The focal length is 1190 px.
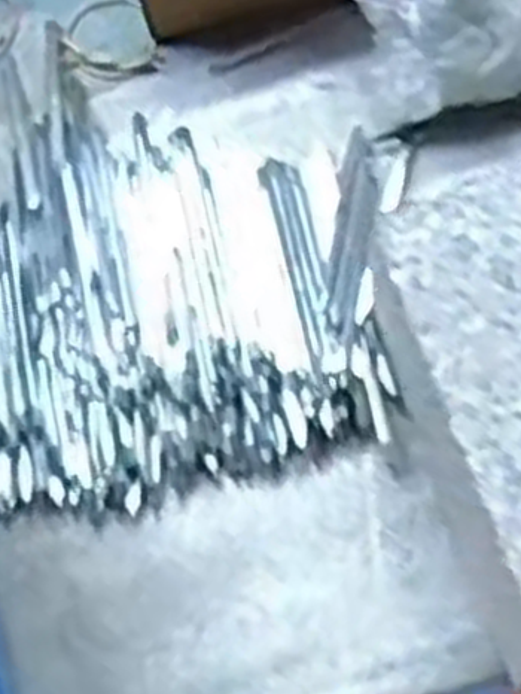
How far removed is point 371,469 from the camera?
410 mm

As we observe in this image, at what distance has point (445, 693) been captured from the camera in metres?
0.38

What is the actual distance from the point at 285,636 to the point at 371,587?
0.03 meters

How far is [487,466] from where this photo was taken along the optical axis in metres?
0.33

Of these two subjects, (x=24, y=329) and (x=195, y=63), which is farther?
(x=195, y=63)

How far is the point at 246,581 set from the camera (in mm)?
405

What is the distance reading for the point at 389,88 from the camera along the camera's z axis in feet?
1.49

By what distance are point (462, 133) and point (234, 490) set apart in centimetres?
16.6

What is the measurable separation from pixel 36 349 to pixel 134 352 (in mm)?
38

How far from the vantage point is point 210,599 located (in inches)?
15.87

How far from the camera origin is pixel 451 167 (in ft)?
1.48

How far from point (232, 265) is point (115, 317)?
4.5cm

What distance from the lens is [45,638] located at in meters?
0.40

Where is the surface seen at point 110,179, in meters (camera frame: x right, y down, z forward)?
(-0.055, -0.063, 0.450)

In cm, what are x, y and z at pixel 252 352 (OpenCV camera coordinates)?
(-0.3, 0.2, 41.2)

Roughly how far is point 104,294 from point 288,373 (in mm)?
74

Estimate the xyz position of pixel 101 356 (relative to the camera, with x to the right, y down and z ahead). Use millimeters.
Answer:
(-55, 3, 425)

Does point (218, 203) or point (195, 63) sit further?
point (195, 63)

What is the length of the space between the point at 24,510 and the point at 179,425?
0.198ft

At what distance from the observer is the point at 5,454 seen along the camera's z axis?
426 mm

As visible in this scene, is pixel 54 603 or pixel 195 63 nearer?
pixel 54 603
